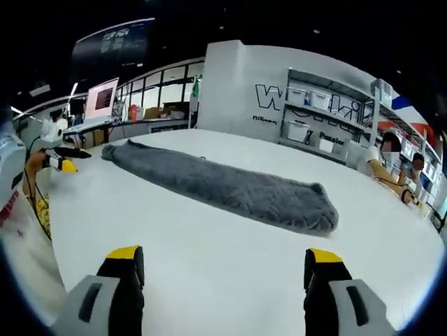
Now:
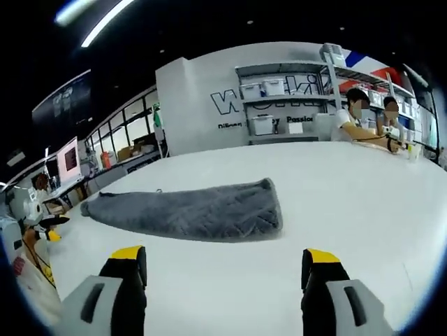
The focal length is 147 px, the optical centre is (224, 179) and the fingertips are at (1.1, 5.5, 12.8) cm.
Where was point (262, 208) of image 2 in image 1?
[320, 208]
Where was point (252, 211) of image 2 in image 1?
[311, 209]
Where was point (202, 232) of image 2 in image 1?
[269, 215]
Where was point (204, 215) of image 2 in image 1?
[269, 199]
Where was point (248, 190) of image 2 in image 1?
[302, 188]
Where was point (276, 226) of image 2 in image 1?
[332, 227]
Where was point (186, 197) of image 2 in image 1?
[241, 175]
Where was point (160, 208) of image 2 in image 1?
[212, 177]
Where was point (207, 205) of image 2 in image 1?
[271, 190]
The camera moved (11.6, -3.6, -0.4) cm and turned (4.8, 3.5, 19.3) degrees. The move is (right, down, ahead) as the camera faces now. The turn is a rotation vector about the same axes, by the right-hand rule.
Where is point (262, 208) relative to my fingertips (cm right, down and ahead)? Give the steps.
Same point in image 1: (320, 208)
Lens distortion: too large to triangulate
Estimated depth ≈ 24.4 cm
Right of the camera ≈ 6.6 cm
Down from the camera ≈ 4.9 cm
From the fingertips = (right, down, depth) − fingertips = (6.6, 4.9, 24.4) − (1.1, 5.5, 12.8) = (5.5, -0.6, 11.6) cm
If I closed now, would that point be between the fingertips? no
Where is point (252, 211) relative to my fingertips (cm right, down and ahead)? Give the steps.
Same point in image 1: (311, 209)
Lens distortion: too large to triangulate
Estimated depth ≈ 25.5 cm
Right of the camera ≈ 5.0 cm
Down from the camera ≈ 5.7 cm
From the fingertips = (right, down, depth) − fingertips = (5.0, 5.7, 25.5) − (1.1, 5.5, 12.8) = (3.9, 0.2, 12.7) cm
If I closed now, would that point be between the fingertips? no
